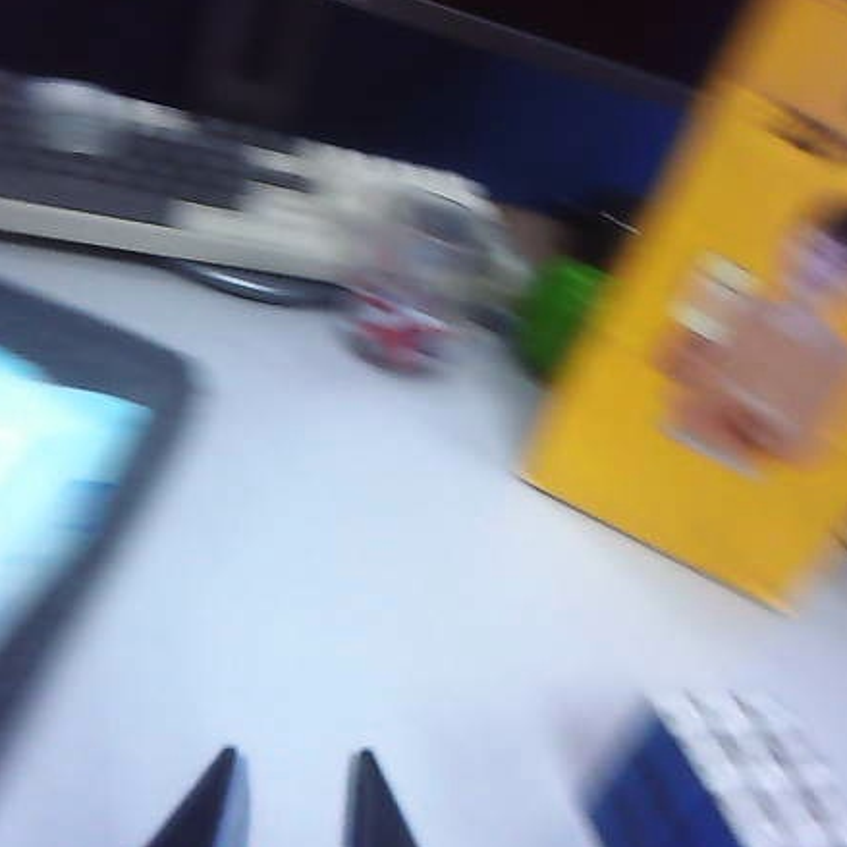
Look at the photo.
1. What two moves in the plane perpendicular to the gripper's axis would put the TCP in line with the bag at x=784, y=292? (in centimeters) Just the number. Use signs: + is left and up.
[-18.6, -6.5]
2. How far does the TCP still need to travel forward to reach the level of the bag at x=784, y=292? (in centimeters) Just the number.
30.9
